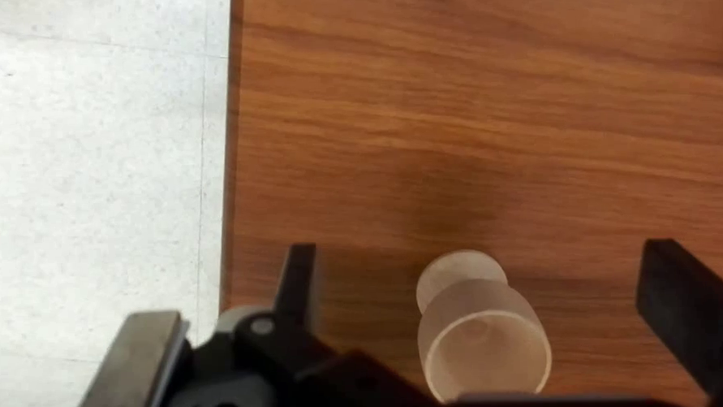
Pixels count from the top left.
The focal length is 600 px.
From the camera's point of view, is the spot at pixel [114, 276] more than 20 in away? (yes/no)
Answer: yes
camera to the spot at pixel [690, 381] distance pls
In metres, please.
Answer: around 0.281 m
